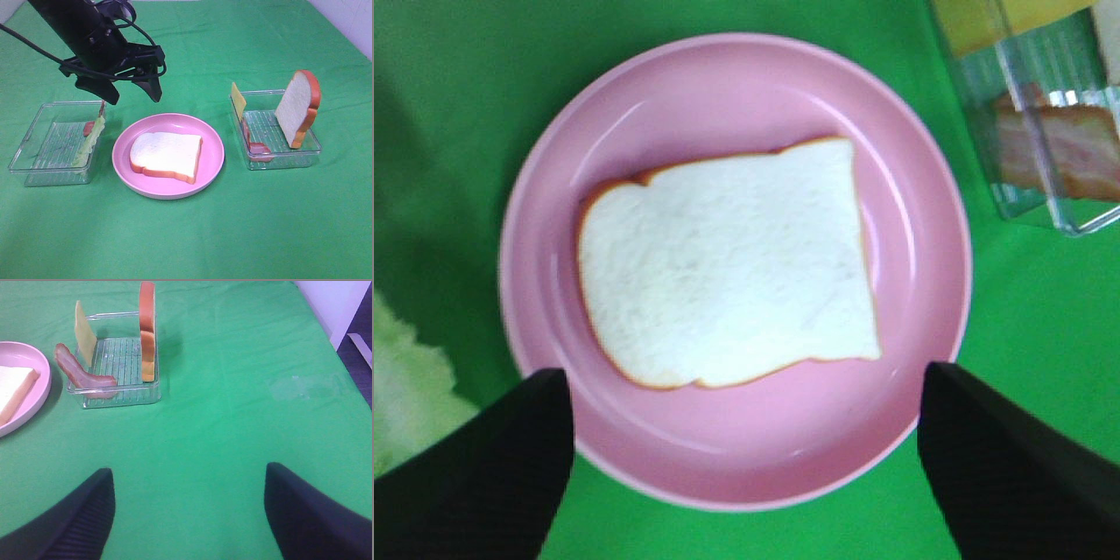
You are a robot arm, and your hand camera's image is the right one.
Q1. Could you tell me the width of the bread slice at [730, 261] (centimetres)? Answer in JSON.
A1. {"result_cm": 12.4}

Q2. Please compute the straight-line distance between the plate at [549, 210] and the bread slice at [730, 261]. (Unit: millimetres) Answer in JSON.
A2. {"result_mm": 76}

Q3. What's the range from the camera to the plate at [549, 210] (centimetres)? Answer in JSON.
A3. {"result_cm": 23.1}

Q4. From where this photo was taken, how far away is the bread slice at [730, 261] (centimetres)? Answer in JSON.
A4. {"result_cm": 24.3}

